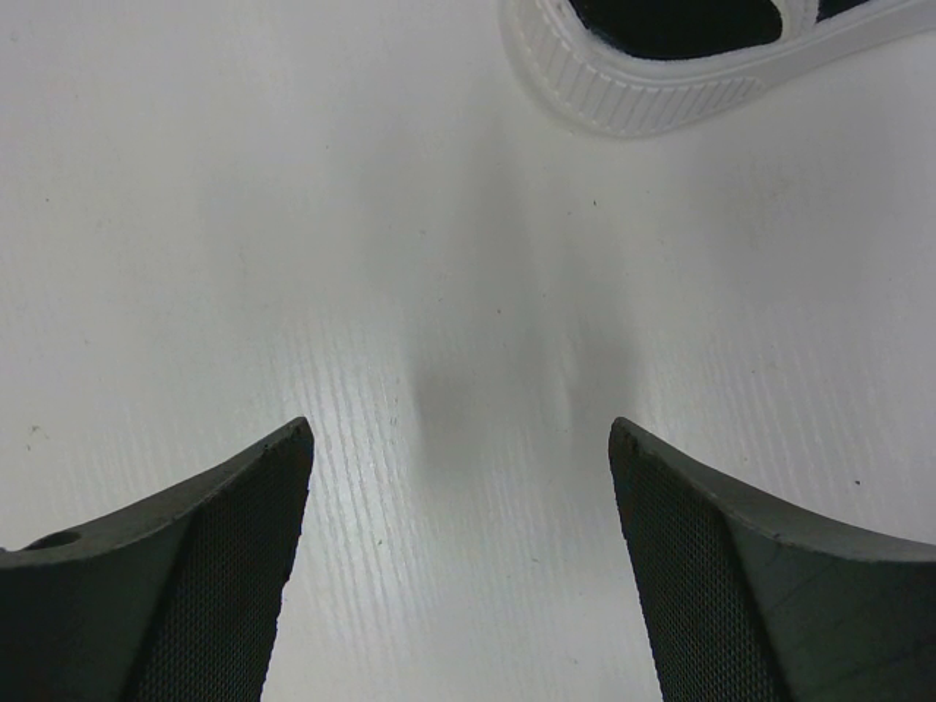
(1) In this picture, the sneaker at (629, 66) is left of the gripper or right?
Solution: Should be right.
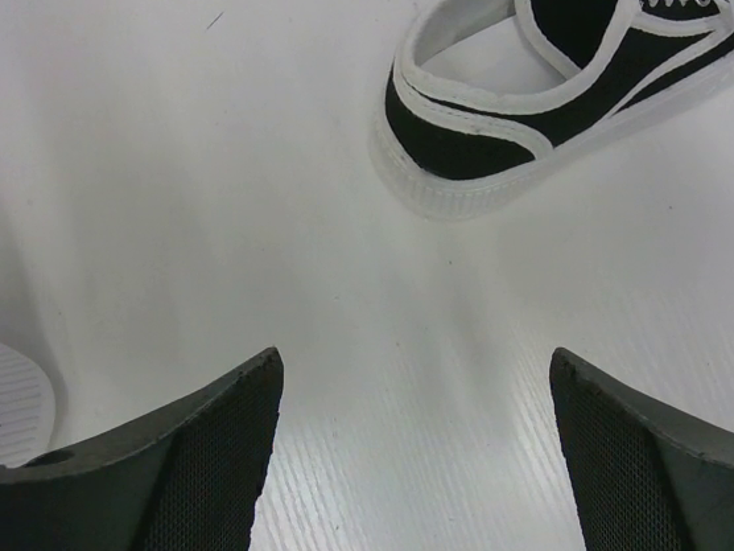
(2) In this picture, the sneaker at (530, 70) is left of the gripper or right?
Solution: Should be right.
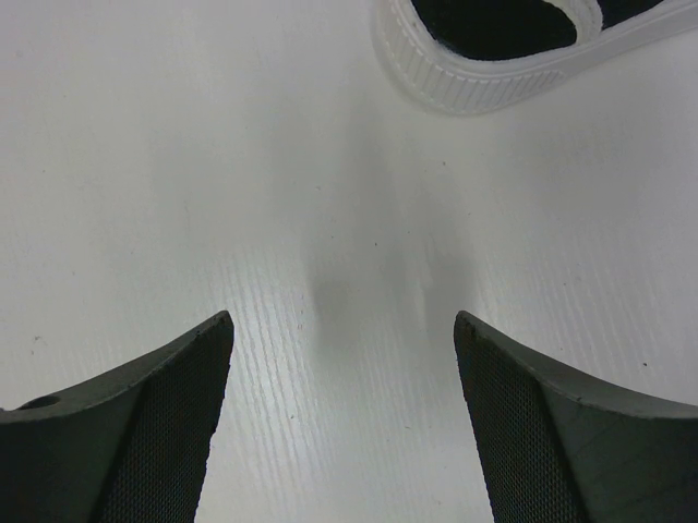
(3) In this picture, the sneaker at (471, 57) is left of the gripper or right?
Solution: Should be right.
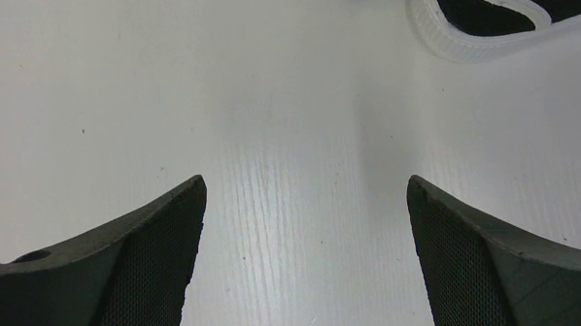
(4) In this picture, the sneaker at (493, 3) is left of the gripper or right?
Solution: Should be right.
